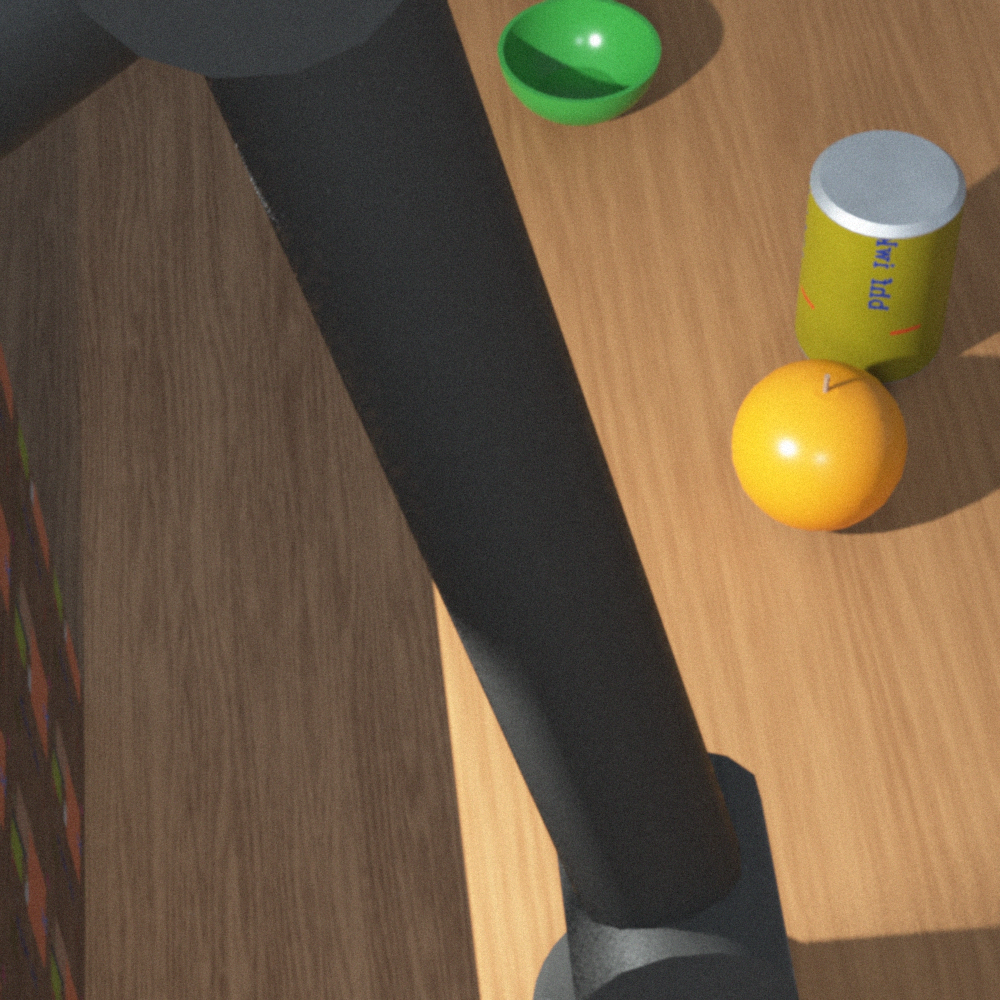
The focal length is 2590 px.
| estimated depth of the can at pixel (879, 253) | 1.22 m |
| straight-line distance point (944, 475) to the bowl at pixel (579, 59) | 0.35 m |
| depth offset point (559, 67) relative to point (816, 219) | 0.21 m |
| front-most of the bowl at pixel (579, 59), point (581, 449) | point (581, 449) |
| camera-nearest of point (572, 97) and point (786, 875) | point (786, 875) |
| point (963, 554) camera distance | 1.22 m |
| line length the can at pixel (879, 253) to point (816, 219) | 0.04 m |
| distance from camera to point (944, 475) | 1.26 m |
